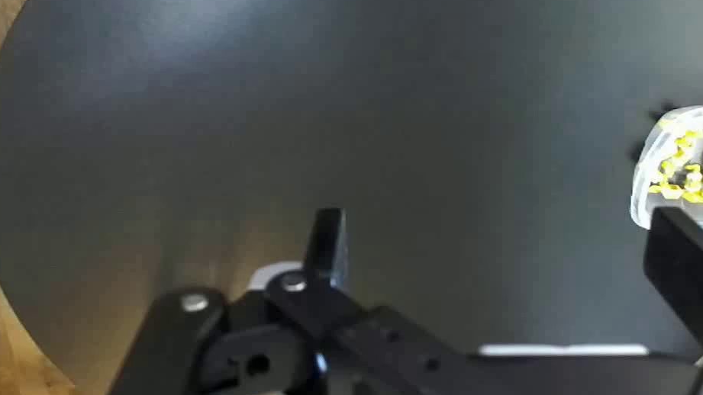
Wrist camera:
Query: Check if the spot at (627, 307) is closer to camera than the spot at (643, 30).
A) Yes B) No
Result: B)
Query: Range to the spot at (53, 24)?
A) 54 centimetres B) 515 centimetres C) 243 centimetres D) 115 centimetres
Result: A)
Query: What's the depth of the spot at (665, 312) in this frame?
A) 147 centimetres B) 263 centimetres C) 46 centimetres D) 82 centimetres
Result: D)
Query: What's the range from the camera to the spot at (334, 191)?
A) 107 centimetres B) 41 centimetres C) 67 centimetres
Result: C)
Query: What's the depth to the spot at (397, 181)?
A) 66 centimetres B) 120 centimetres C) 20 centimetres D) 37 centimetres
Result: A)
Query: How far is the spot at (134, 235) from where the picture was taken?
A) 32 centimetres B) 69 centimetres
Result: B)
